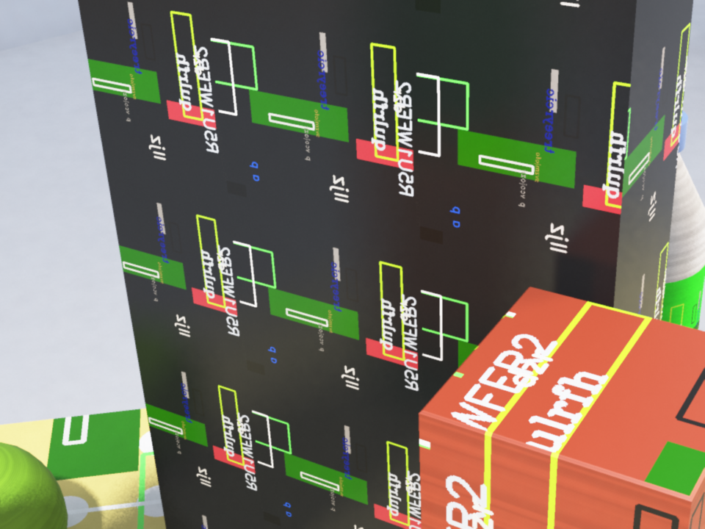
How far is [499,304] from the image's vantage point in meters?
0.38

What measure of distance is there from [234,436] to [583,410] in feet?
0.69

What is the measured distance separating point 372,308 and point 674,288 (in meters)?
0.19

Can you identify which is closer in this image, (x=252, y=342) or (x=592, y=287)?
(x=592, y=287)

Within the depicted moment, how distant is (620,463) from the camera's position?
0.947 ft

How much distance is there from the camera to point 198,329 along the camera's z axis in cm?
46.5

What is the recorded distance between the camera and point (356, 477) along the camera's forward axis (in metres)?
0.46

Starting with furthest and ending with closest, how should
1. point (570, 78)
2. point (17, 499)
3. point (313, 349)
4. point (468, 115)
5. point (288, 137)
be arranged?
1. point (17, 499)
2. point (313, 349)
3. point (288, 137)
4. point (468, 115)
5. point (570, 78)

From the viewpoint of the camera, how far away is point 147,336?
19.03 inches

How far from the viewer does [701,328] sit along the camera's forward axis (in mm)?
2133

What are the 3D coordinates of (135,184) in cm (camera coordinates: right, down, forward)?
(-8.0, -3.0, 44.5)

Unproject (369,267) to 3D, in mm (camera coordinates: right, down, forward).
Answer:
(6, 1, 405)

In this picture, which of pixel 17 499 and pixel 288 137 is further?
pixel 17 499

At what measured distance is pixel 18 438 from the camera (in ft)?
2.07

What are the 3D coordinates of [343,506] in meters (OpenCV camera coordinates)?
(-0.004, 0.095, 0.470)

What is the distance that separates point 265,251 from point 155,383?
0.329 feet

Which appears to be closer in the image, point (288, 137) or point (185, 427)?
point (288, 137)

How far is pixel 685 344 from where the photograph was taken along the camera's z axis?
330mm

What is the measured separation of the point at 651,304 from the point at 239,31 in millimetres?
163

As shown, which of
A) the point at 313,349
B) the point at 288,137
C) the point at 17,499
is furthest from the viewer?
the point at 17,499

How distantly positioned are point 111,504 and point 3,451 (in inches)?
3.28

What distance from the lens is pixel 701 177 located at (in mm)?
2635

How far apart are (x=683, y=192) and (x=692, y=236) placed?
2.0 cm
